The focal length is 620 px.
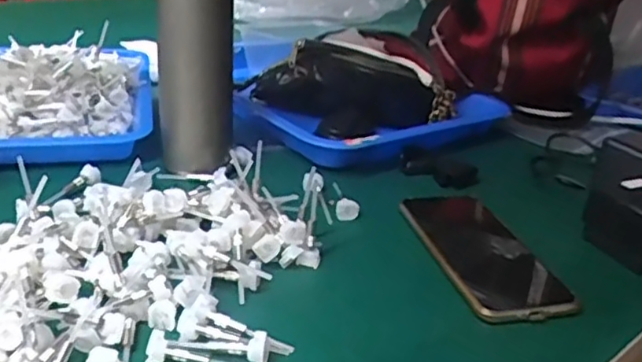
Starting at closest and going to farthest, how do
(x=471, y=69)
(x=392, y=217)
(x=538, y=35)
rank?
(x=392, y=217) → (x=538, y=35) → (x=471, y=69)

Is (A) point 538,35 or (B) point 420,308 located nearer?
(B) point 420,308

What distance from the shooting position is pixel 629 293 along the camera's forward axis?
0.459m

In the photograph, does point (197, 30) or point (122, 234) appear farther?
point (197, 30)

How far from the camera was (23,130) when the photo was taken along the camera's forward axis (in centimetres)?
58.8

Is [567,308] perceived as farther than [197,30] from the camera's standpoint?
No

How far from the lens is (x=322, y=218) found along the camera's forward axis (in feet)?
1.711

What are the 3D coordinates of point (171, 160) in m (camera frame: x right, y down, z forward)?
(-0.141, -0.020, 0.582)

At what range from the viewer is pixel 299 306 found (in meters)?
0.431

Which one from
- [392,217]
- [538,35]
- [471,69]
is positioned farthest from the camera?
[471,69]

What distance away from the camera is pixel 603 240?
50.0 centimetres

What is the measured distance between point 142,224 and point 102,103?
22.7 centimetres

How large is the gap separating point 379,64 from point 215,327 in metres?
0.353

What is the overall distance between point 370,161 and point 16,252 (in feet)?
1.017

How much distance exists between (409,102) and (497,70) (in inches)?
4.28

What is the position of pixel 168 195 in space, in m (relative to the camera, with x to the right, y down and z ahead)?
(-0.114, 0.011, 0.466)

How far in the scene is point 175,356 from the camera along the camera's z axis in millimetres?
358

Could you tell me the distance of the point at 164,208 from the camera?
46.2cm

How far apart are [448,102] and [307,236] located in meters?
0.274

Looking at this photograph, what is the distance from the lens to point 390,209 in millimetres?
542

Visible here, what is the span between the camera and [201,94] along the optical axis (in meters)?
0.559

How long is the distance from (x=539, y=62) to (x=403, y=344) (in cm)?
45.8

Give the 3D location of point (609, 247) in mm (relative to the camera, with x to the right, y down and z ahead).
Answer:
(229, 53, 494)
